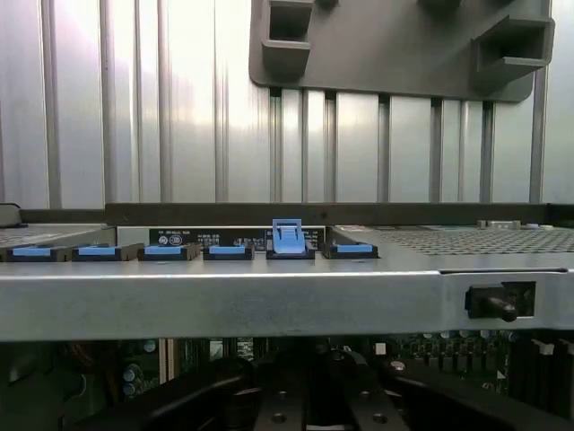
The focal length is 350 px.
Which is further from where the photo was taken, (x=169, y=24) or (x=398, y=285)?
(x=169, y=24)

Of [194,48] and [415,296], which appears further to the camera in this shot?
[194,48]

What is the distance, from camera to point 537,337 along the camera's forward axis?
9.73 inches

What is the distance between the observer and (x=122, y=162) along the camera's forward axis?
0.818 ft

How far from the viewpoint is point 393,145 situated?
0.853 feet

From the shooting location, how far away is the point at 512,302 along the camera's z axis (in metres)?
0.096

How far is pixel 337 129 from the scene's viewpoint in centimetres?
25.7

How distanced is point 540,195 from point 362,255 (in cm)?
23.1

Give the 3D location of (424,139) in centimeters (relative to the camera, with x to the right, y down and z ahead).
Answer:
(10.3, -6.0, 26.1)

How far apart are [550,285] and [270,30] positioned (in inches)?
8.35

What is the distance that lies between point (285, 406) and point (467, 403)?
4.3 cm

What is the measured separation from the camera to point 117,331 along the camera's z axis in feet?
0.294

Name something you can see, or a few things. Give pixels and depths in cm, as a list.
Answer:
- case (270, 302): 9.1 cm
- motherboard (448, 350): 24.9 cm

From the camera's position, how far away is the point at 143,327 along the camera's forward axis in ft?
0.294

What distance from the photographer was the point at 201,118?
25.1 centimetres

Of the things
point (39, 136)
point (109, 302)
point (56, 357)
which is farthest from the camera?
point (39, 136)

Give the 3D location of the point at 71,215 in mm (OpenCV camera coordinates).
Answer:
(-152, -3, 247)

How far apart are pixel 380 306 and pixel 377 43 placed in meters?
0.221
